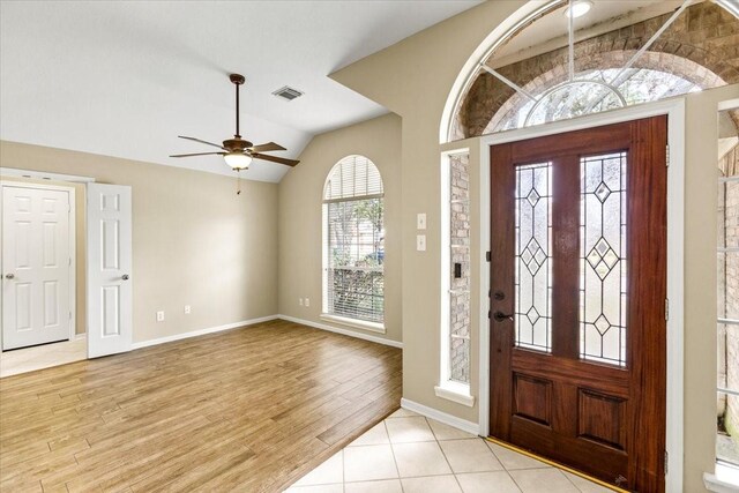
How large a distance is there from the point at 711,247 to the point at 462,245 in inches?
58.5

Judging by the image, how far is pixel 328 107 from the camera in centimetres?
417

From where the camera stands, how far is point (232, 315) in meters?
5.49

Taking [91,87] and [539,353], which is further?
[91,87]

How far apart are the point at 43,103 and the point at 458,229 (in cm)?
443

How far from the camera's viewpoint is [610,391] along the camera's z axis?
1923mm

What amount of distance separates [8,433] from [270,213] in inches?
164

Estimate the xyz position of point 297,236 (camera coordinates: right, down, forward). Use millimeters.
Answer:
(-1281, -184, 5734)

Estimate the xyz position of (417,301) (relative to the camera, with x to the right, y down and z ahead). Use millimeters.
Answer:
(406, 470, 2740)

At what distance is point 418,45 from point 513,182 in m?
1.42

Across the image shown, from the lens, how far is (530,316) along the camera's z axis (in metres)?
2.21

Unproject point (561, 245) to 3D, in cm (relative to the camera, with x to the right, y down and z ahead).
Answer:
(123, -1, 207)

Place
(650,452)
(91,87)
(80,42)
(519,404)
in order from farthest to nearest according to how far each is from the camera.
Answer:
(91,87) → (80,42) → (519,404) → (650,452)

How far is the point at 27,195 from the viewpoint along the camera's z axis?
4512 millimetres

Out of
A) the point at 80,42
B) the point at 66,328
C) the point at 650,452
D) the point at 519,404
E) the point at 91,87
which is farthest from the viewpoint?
the point at 66,328

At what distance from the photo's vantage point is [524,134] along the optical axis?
7.14 ft

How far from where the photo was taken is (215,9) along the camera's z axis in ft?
7.72

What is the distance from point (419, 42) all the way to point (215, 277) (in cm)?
450

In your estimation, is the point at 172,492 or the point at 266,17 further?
the point at 266,17

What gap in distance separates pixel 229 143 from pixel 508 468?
3.24 m

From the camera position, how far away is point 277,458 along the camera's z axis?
217cm

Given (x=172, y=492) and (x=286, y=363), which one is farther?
(x=286, y=363)

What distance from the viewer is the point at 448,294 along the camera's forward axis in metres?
2.62
